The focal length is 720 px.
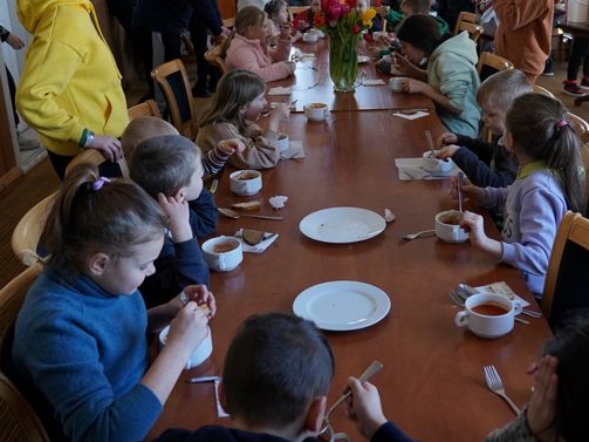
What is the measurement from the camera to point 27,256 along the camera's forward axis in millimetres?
1626

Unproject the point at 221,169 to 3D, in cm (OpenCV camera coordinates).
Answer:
(-24, -18, 246)

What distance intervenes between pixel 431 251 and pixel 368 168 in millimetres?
670

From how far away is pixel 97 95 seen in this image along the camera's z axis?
8.29ft

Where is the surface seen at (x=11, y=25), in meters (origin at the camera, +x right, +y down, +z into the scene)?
(-2.14, -1.48, 5.56)

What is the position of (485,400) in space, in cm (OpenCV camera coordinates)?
(32, 30, 121)

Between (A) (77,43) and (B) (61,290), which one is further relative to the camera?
(A) (77,43)

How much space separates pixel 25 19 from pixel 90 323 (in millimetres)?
1514

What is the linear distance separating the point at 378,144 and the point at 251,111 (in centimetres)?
51

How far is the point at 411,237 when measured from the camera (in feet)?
5.97

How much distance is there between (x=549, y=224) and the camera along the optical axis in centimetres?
180

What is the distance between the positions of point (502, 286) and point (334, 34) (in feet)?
6.61

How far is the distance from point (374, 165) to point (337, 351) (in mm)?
1116

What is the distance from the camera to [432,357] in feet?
4.39

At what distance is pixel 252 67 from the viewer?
386 cm

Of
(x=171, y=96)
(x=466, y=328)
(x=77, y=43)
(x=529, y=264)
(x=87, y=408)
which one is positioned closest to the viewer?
(x=87, y=408)

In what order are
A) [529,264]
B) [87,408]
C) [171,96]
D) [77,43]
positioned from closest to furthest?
[87,408], [529,264], [77,43], [171,96]

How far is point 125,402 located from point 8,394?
216mm

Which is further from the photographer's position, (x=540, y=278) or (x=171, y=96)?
(x=171, y=96)

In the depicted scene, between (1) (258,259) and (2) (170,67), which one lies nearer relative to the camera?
(1) (258,259)

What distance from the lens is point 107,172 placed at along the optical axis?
7.95 ft

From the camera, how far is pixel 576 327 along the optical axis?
0.95 meters

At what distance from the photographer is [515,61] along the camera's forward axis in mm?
3927
